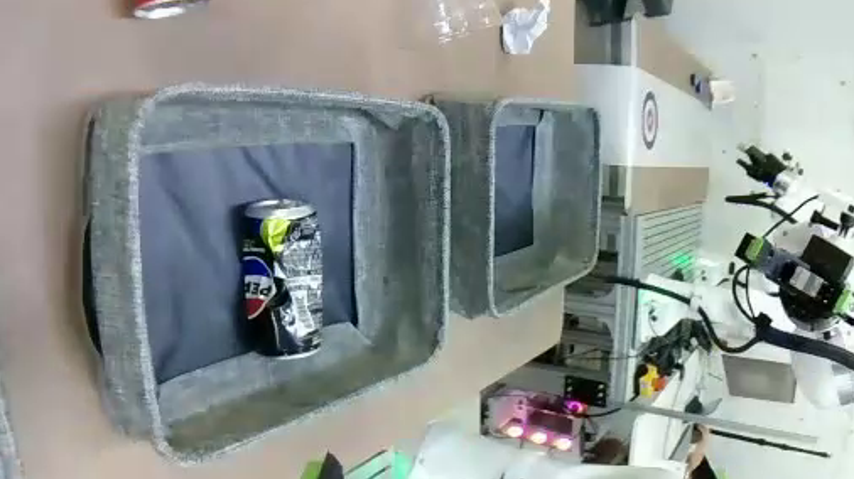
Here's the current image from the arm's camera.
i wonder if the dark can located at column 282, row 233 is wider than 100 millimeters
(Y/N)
N.
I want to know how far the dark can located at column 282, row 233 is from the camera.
Approx. 16.3 inches.
